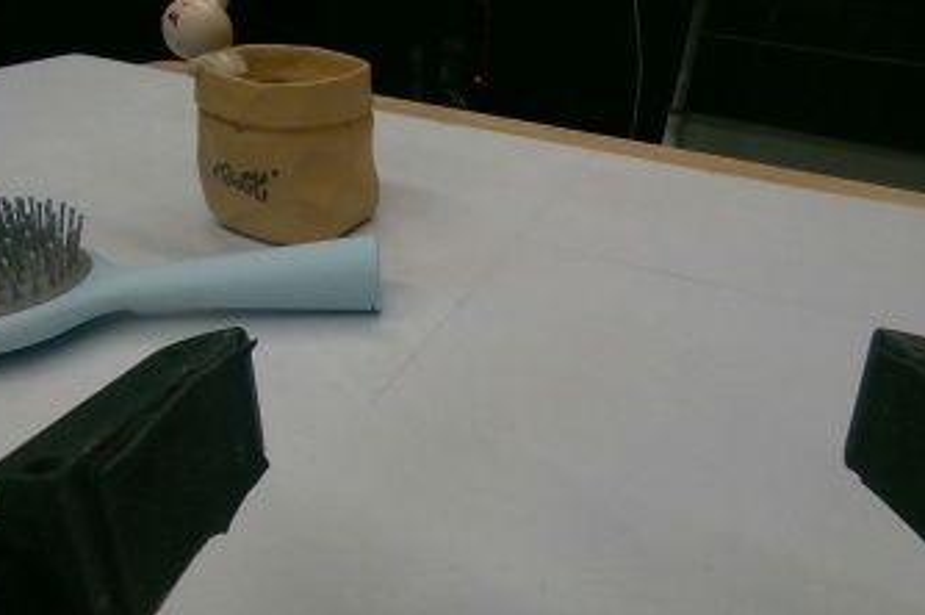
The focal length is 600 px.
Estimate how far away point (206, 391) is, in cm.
7.4
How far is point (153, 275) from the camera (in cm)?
22.6
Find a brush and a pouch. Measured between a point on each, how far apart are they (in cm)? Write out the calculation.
Brush: pixel (214, 286), depth ~ 22.9 cm
Pouch: pixel (286, 142), depth ~ 25.6 cm
Gap in the image plane ~ 6.6 cm
Depth gap = 25.6 - 22.9 = 2.7 cm
Total distance = sqrt(gap in the image plane**2 + depth gap**2) = sqrt(6.6**2 + 2.7**2) = 7.1 cm
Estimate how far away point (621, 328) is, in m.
0.247
